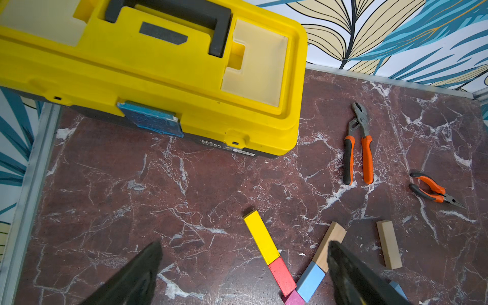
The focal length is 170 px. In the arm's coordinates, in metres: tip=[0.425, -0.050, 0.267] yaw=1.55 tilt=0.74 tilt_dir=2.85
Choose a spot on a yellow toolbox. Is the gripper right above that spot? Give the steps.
Yellow toolbox: at (194, 69)
Spot straight below the gripper: (213, 211)
Offset right in the image ≈ -0.039 m
Offset up in the image ≈ 0.152 m
Image right, in the arm's axes = (cos(yaw), sin(yaw)) = (cos(1.55), sin(1.55)) = (0.021, 1.000)
Image up, in the arm's axes = (-sin(yaw), cos(yaw)) = (-1.000, 0.021)
Move = offset right · image right + offset up · image up = -0.039 · (0.021, 1.000) + 0.152 · (-1.000, 0.021) = (-0.153, -0.036) m
Goal = tip + move = (0.425, -0.050) + (-0.153, -0.036) = (0.272, -0.086) m
Length of the move = √((-0.153)² + (-0.036)²) = 0.157 m
Lined up (within 0.02 m)? 0.157 ≥ 0.02, so no
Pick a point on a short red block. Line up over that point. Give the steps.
Short red block: at (278, 268)
Spot straight below the gripper: (213, 211)
Offset right in the image ≈ 0.123 m
Offset up in the image ≈ -0.096 m
Image right, in the arm's axes = (cos(yaw), sin(yaw)) = (cos(1.55), sin(1.55)) = (0.021, 1.000)
Image up, in the arm's axes = (-sin(yaw), cos(yaw)) = (-1.000, 0.021)
Move = offset right · image right + offset up · image up = 0.123 · (0.021, 1.000) + (-0.096) · (-1.000, 0.021) = (0.099, 0.121) m
Goal = tip + move = (0.425, -0.050) + (0.099, 0.121) = (0.524, 0.071) m
Length of the move = √(0.099² + 0.121²) = 0.156 m
Lined up before moving (within 0.02 m)? 0.156 ≥ 0.02, so no
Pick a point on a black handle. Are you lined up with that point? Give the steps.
Black handle: at (204, 13)
Spot straight below the gripper: (213, 211)
Offset right in the image ≈ -0.033 m
Offset up in the image ≈ 0.223 m
Image right, in the arm's axes = (cos(yaw), sin(yaw)) = (cos(1.55), sin(1.55)) = (0.021, 1.000)
Image up, in the arm's axes = (-sin(yaw), cos(yaw)) = (-1.000, 0.021)
Move = offset right · image right + offset up · image up = -0.033 · (0.021, 1.000) + 0.223 · (-1.000, 0.021) = (-0.224, -0.028) m
Goal = tip + move = (0.425, -0.050) + (-0.224, -0.028) = (0.201, -0.078) m
Length of the move = √((-0.224)² + (-0.028)²) = 0.226 m
Lined up (within 0.02 m)? 0.226 ≥ 0.02, so no
